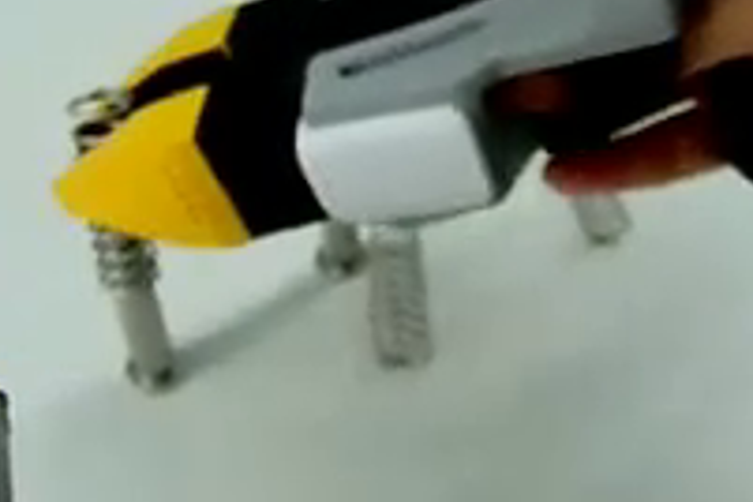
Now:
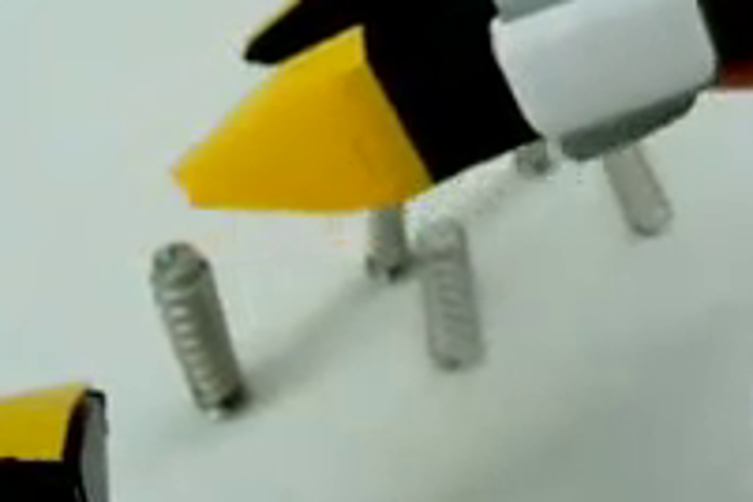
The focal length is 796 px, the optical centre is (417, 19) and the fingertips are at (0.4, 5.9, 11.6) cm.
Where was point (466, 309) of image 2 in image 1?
[415, 307]
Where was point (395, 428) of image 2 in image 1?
[336, 419]
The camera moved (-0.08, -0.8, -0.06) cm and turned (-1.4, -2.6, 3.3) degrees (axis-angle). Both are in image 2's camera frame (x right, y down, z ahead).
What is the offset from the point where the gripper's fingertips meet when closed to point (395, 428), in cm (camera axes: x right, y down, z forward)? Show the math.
Match in image 1: (336, 419)
Lens distortion: too large to triangulate
Depth by eye: about 19.3 cm
Right of the camera: about -0.6 cm
Down from the camera: about 11.0 cm
Offset = (right, down, depth) - fingertips = (-0.6, 11.0, 19.3) - (0.4, 5.9, 11.6) = (-1.0, 5.1, 7.7) cm
Between the fingers? no
